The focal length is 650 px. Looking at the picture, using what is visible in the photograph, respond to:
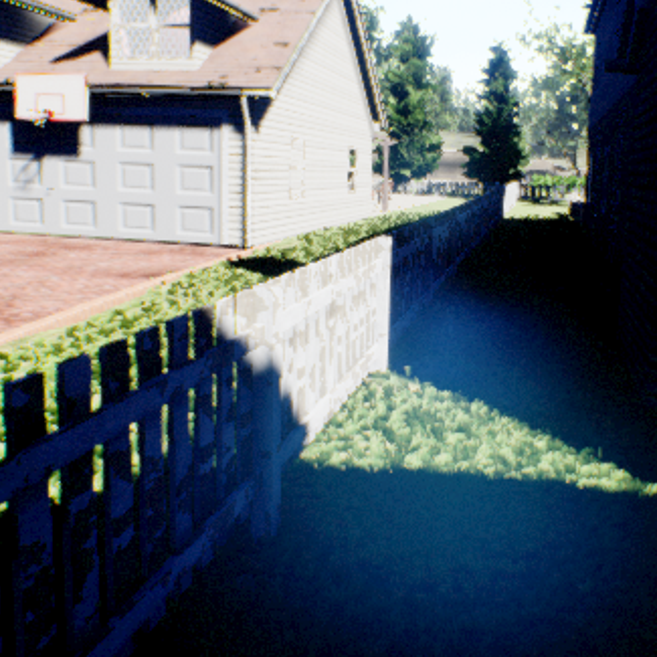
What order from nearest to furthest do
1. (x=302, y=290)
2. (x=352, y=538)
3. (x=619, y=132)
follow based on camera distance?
(x=352, y=538)
(x=302, y=290)
(x=619, y=132)

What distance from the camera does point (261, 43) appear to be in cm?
1497

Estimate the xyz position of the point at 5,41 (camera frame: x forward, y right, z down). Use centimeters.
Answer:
(1612, -754, -691)

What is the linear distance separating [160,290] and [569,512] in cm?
824

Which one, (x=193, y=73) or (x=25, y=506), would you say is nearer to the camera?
(x=25, y=506)

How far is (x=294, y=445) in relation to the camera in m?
4.18

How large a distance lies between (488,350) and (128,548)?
15.9 feet

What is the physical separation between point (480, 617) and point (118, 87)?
14641 millimetres

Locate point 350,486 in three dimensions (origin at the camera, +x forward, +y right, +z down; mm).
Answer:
(4318, 182, 992)

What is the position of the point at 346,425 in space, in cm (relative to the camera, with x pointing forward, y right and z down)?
(525, 19, 74)

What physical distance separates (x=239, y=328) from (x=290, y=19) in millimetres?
14358

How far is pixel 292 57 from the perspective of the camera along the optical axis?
14.5 metres

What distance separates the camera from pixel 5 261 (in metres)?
13.1

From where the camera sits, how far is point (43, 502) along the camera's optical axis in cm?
221

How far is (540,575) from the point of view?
3171 mm

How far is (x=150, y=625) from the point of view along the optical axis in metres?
2.89

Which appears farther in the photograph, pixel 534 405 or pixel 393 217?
pixel 393 217

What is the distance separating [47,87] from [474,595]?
50.3 feet

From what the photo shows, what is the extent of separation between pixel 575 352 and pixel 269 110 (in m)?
10.6

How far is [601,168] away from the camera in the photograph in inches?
613

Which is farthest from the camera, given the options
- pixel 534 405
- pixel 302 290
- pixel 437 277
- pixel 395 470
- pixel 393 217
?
pixel 393 217

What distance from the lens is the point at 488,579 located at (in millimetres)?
3182

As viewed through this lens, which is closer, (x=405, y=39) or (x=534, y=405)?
(x=534, y=405)
